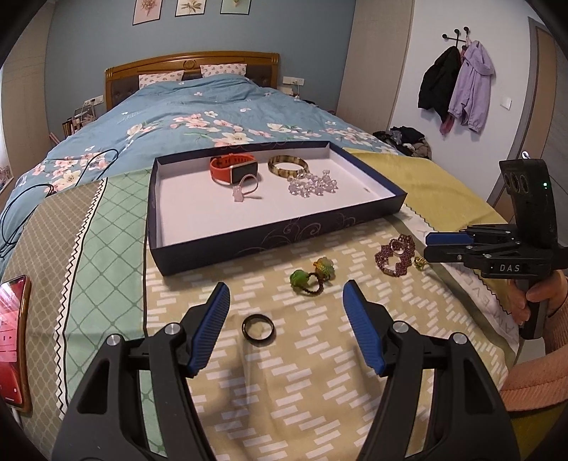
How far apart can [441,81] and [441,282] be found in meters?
1.73

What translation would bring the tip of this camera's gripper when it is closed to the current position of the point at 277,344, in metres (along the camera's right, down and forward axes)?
(-0.006, 0.043, 0.002)

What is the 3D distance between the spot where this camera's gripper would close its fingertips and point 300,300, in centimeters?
3.9

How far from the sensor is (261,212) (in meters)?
0.24

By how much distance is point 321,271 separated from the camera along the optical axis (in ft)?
0.57

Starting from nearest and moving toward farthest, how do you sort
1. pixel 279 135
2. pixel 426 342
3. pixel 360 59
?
pixel 426 342
pixel 279 135
pixel 360 59

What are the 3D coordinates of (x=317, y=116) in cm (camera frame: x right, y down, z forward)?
(17.7, -62.8, 109.9)

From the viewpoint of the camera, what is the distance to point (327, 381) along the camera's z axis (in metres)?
0.12

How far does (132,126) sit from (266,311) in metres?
0.92

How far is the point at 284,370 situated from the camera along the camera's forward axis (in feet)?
0.39

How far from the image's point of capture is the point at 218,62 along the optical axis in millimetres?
1576

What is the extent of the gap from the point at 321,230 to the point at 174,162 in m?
0.22

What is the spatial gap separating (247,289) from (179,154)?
8.83 inches

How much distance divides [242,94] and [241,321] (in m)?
1.75

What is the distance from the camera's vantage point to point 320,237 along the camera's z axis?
8.66 inches

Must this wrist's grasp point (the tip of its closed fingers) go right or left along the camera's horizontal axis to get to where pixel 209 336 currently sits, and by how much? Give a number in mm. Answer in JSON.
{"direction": "left", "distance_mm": 33}

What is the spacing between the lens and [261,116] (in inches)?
38.73

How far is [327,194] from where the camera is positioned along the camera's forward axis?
0.933 feet

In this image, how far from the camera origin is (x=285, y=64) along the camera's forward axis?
1.90 metres

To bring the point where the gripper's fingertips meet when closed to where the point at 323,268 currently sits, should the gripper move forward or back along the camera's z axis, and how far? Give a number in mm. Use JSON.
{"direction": "forward", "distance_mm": 42}

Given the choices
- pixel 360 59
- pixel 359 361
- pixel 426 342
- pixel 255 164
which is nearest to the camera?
pixel 426 342

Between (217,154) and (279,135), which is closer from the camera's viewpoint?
(217,154)

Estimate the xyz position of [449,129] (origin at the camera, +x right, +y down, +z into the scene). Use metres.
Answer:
(1.269, -0.774, 1.216)

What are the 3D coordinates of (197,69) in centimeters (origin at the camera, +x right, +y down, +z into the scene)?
(-83.7, -151.0, 153.1)

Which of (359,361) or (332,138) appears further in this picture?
(332,138)

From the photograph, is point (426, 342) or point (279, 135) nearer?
point (426, 342)

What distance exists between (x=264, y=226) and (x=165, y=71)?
7.317 feet
